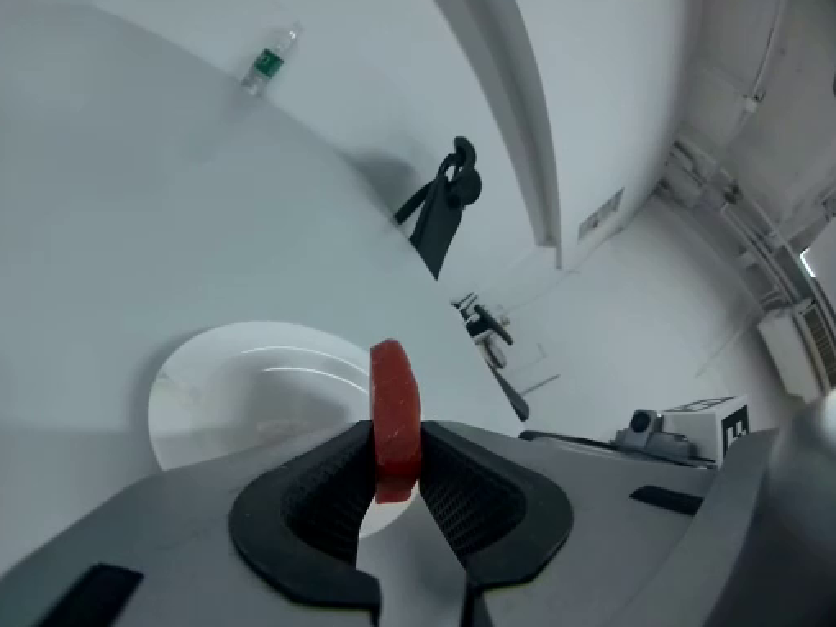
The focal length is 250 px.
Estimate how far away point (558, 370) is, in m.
2.145
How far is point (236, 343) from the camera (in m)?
0.105
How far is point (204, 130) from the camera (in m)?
0.204
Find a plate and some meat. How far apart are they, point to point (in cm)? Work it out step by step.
Plate: pixel (238, 393), depth ≈ 9.5 cm
Meat: pixel (395, 419), depth ≈ 9.1 cm
Gap across the image ≈ 6.9 cm
Depth gap = 9.5 − 9.1 = 0.4 cm
Straight-line distance = √(gap across the image² + depth gap²) = √(6.9² + 0.4²) = 6.9 cm
